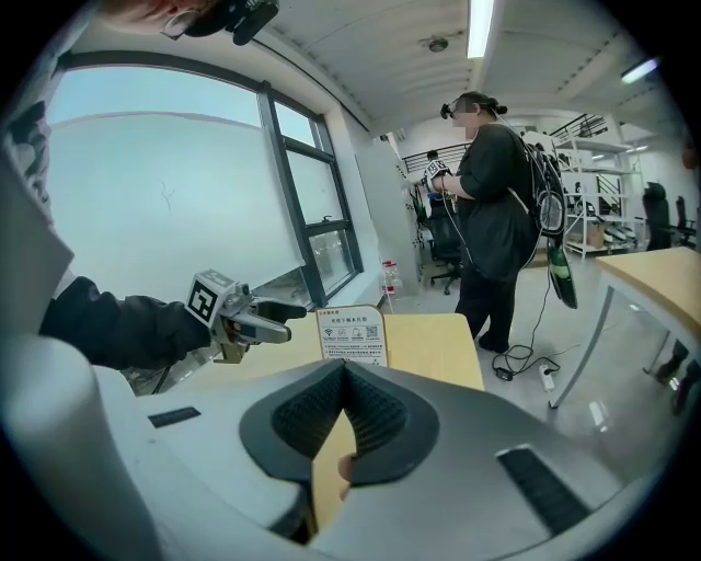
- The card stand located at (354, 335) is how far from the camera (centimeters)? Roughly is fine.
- 26 cm
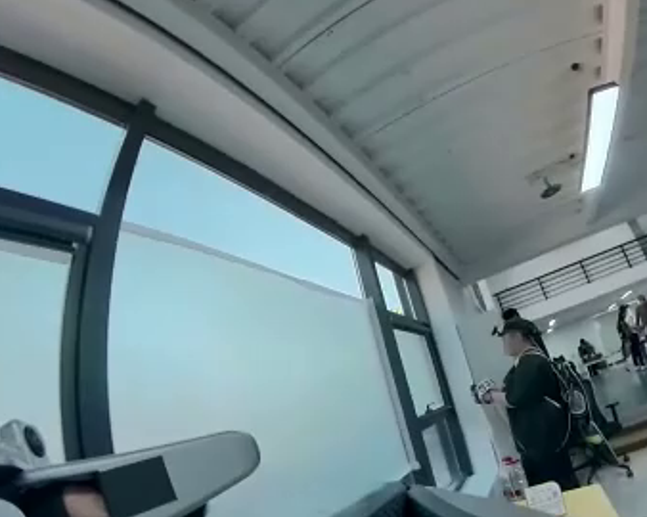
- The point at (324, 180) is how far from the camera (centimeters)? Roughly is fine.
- 188 cm
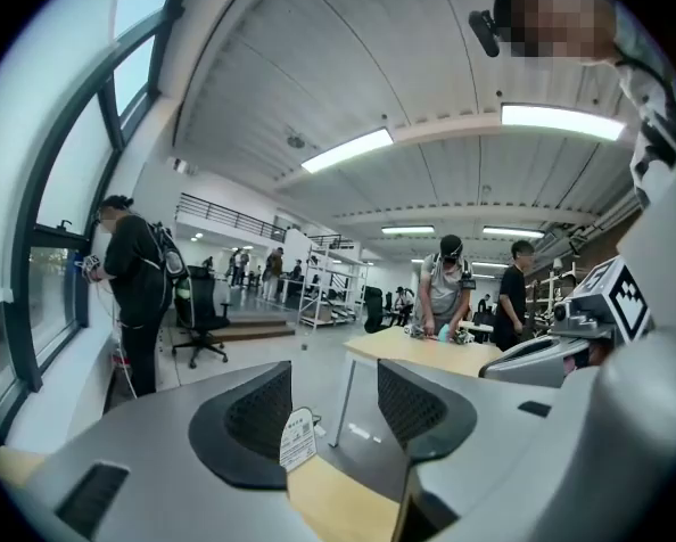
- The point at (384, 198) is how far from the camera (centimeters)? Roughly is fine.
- 317 cm
